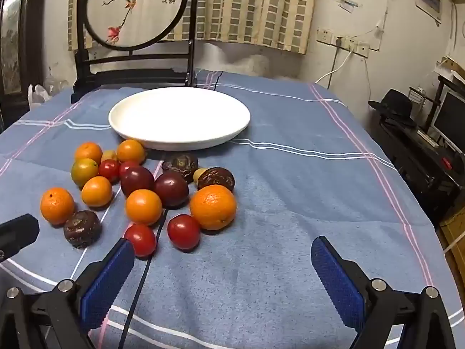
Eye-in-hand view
which is nearer, the white plate or the tomato at (184, 231) Answer: the tomato
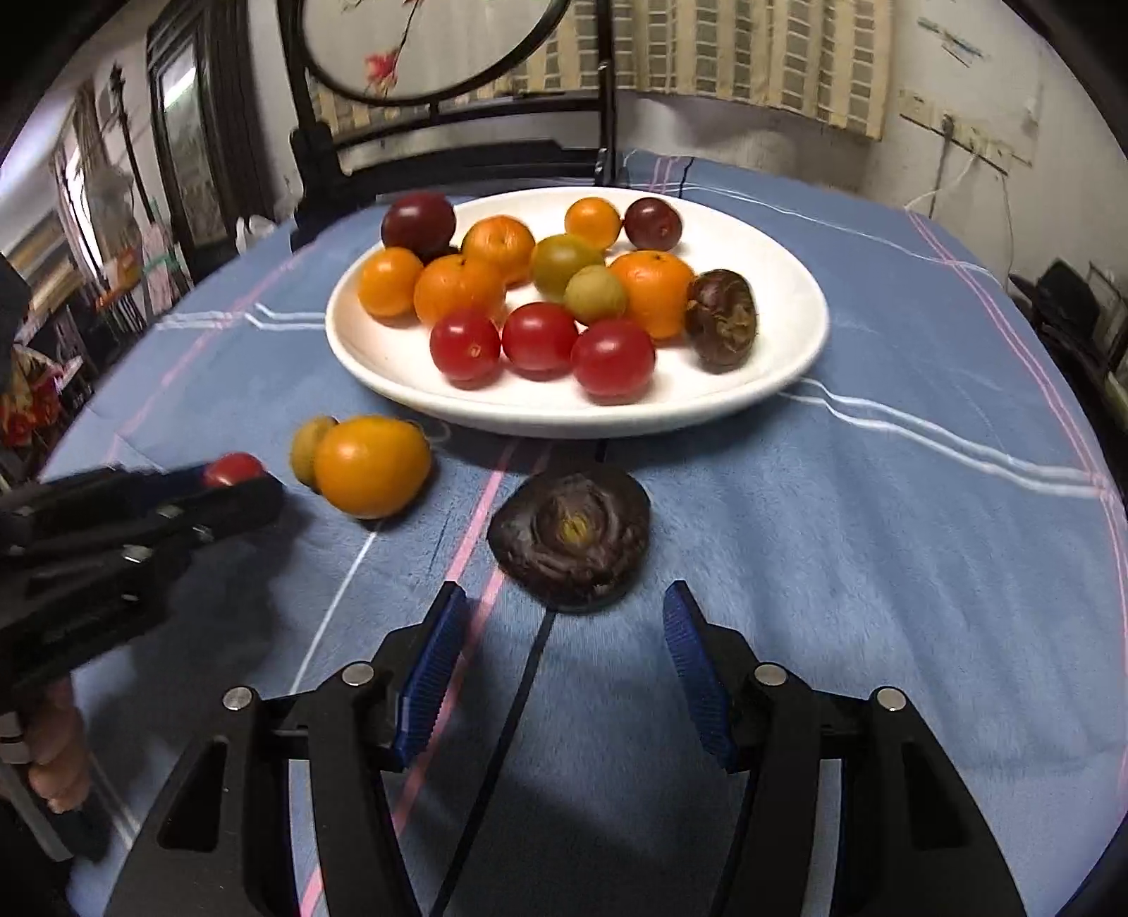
which is nearer, the blue cloth or the plate at (389, 357) Answer: the blue cloth
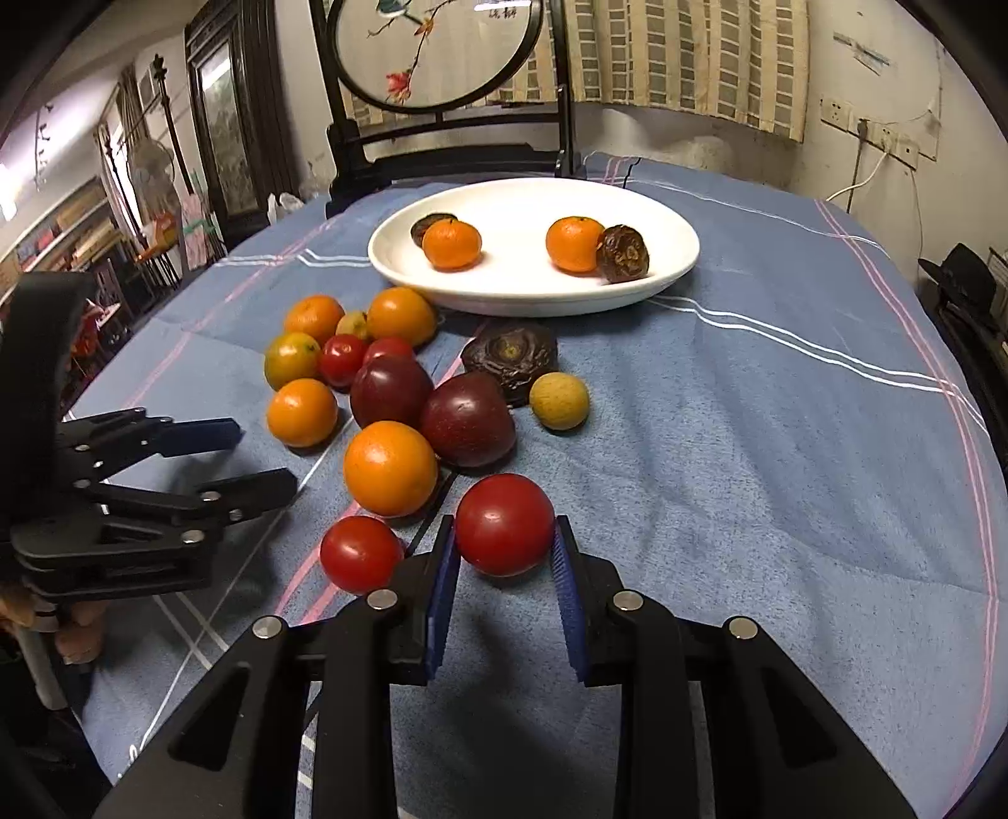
which is nearer, the small yellow-tan round fruit at (558, 399) or the white dish Answer: the small yellow-tan round fruit
